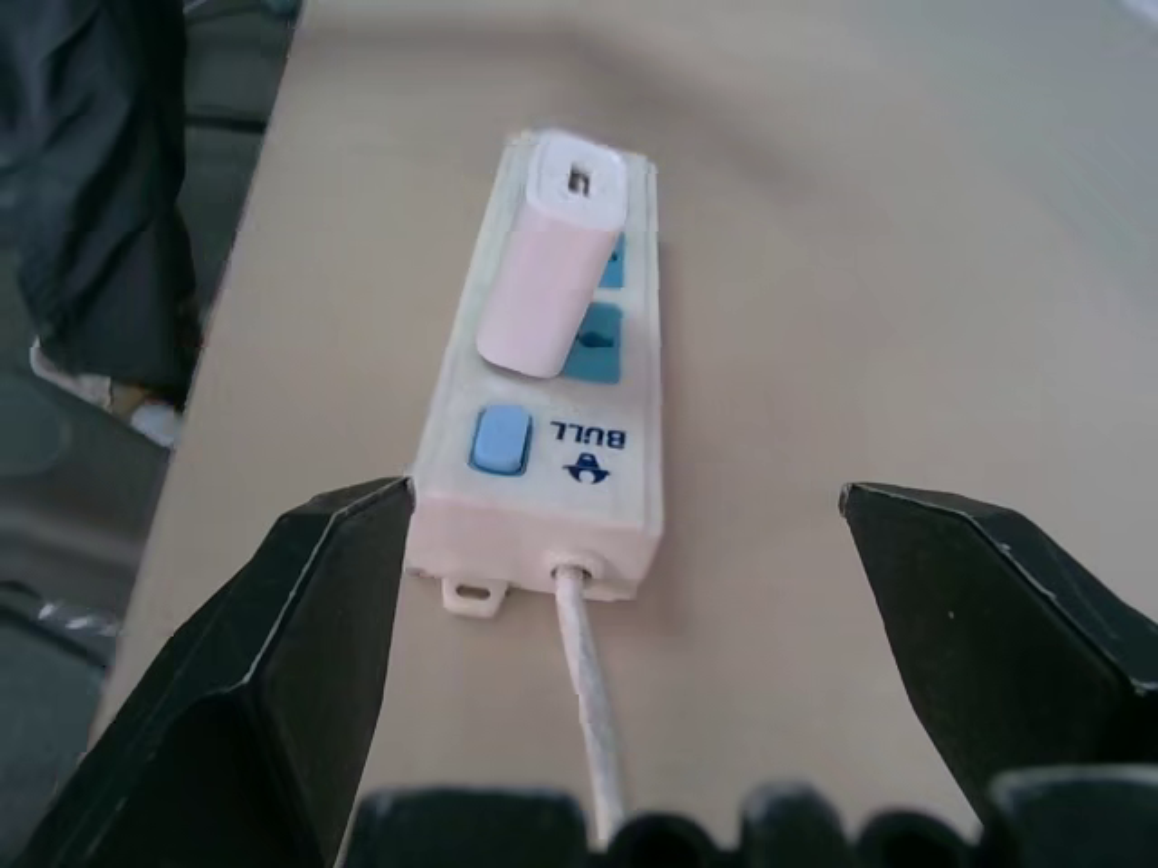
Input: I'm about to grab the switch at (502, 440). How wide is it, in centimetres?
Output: Around 1.3 centimetres, I'd say.
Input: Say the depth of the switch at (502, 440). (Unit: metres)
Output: I'd estimate 0.166 metres.
